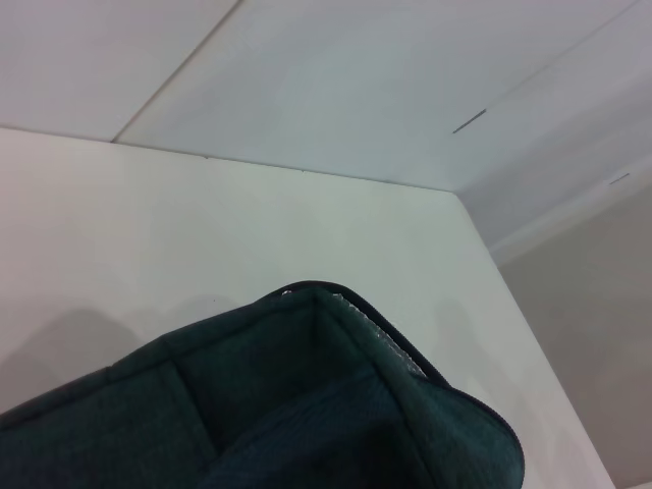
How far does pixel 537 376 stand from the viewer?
0.825 m

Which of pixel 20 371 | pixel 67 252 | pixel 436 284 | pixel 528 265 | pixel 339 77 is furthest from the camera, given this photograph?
pixel 528 265

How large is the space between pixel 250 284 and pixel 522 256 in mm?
1246

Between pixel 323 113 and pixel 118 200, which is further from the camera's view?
pixel 323 113

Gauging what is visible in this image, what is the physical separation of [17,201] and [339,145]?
32.0cm

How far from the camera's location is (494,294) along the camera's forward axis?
2.800 feet

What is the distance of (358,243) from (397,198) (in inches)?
5.95

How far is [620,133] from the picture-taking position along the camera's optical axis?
970mm

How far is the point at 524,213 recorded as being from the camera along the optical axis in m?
1.230

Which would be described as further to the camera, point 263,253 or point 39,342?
point 263,253

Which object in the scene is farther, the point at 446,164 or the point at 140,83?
the point at 446,164

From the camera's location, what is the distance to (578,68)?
67.2 centimetres

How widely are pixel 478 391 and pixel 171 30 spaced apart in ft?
1.652

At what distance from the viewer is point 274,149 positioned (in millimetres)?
566

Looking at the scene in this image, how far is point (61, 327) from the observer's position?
0.357 meters

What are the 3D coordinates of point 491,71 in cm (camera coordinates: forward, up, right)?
(59.4, 16.7, 16.3)

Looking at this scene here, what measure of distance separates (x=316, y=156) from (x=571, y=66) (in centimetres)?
28.8

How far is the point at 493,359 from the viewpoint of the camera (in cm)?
75.5

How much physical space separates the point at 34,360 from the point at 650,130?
1.001m

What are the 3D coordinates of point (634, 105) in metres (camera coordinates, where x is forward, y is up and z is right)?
(0.867, 0.197, 0.435)

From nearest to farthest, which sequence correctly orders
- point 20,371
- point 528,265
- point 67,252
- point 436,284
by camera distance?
point 20,371
point 67,252
point 436,284
point 528,265

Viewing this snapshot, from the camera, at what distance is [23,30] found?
1.054 ft

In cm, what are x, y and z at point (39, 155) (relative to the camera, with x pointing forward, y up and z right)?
(40.2, 5.9, -18.0)
